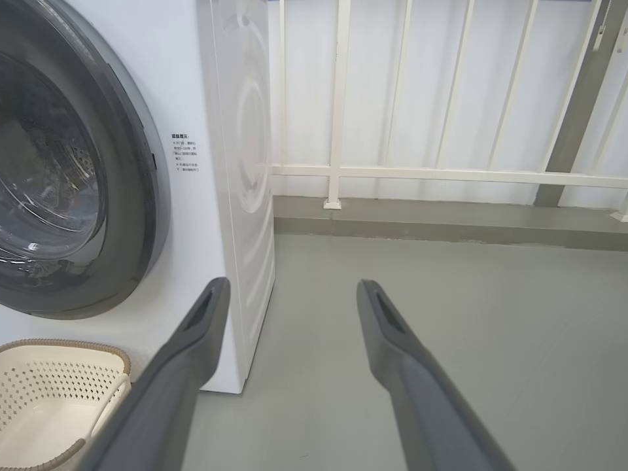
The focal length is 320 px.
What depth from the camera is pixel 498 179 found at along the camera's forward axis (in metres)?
1.26

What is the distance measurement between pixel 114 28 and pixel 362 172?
3.297ft

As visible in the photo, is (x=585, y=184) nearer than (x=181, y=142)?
No

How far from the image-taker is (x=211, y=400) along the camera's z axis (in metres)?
0.60

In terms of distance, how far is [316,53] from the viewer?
1.11 metres

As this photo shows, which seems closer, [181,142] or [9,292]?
[181,142]

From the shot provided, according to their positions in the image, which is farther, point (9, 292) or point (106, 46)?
point (9, 292)

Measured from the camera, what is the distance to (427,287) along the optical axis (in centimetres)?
98.6

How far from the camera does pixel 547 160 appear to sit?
1262 millimetres

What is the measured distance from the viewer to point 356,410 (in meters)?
0.60

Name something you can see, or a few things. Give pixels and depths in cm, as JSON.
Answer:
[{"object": "white railing", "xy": [454, 175], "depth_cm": 125.1}]

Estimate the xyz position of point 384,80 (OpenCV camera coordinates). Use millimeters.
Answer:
(250, -549, 1162)

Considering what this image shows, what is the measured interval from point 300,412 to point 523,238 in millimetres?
1071

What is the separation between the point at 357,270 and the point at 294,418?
557 millimetres

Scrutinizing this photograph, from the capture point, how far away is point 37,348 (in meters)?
0.54

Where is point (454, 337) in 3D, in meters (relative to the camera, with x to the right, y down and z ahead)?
(0.330, 0.241, 0.794)

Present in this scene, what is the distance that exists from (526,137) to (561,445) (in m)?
1.05

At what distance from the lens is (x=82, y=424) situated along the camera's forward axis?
0.54 meters
